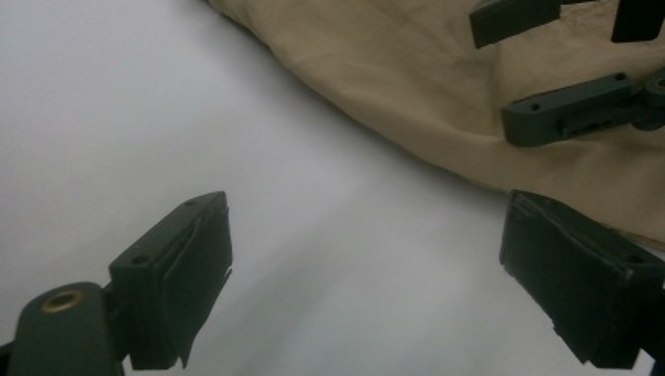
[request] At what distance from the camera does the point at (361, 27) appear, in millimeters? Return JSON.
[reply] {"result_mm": 184}
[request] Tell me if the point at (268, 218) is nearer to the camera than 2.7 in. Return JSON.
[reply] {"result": false}
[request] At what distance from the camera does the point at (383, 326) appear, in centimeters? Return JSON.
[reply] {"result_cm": 14.2}
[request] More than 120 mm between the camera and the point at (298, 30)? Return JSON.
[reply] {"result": true}
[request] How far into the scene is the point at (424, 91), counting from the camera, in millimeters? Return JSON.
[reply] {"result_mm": 183}
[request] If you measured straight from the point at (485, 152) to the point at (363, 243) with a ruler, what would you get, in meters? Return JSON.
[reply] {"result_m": 0.070}
